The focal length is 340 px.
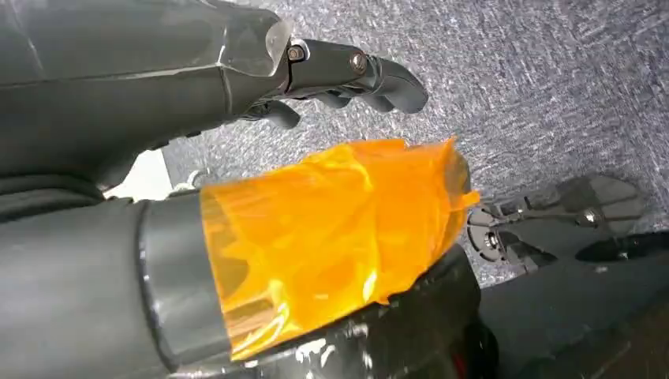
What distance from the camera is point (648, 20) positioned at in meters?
0.325

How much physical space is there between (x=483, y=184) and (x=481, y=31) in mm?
190

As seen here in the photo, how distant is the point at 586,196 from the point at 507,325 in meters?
0.331

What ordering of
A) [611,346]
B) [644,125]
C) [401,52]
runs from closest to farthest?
1. [611,346]
2. [644,125]
3. [401,52]

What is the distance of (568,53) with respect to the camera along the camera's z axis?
1.197 ft

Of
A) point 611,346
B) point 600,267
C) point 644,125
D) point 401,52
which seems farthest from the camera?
point 401,52

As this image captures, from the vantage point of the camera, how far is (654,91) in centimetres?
33.0

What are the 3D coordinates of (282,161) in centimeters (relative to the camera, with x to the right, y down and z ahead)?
(-11.3, -5.8, 65.3)

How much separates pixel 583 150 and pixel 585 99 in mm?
54

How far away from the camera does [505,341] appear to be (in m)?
0.102

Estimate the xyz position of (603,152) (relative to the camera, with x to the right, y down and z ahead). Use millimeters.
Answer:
(283, -42, 359)

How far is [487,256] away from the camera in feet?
1.411

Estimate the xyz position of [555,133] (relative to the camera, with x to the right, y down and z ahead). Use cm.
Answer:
(24.5, -6.7, 38.3)

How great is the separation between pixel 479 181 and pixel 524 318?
1.158ft

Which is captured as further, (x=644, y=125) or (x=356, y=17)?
(x=356, y=17)

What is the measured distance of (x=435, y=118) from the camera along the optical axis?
0.463m

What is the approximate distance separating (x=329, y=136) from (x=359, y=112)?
7.2 cm

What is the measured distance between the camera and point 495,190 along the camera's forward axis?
431 millimetres

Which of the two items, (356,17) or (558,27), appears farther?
(356,17)

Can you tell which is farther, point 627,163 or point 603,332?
point 627,163

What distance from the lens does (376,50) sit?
493 mm

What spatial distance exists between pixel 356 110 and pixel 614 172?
33.8 centimetres

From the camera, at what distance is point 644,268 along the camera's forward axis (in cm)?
12.5
